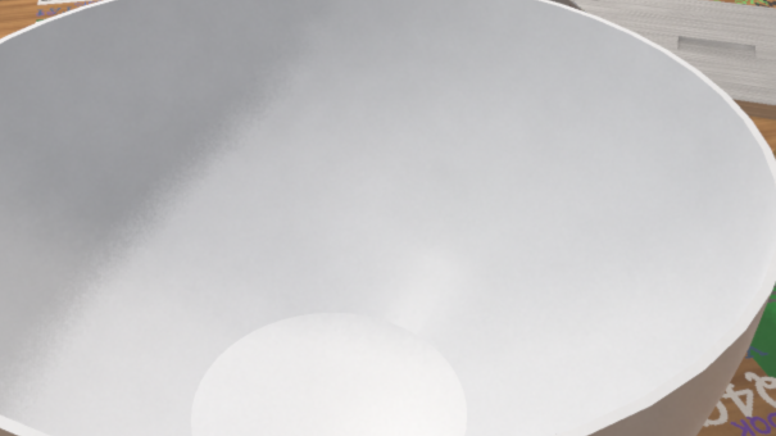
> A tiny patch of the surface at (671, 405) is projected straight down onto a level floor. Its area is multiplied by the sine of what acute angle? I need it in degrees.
1°.
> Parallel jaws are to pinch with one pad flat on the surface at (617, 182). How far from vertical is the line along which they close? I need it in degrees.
69°.
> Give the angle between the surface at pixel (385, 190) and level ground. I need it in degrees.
45°.
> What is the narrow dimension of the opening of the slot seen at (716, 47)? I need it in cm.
2.2 cm.
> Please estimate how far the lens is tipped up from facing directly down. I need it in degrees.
54°.
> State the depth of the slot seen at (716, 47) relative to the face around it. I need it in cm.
0.3 cm.
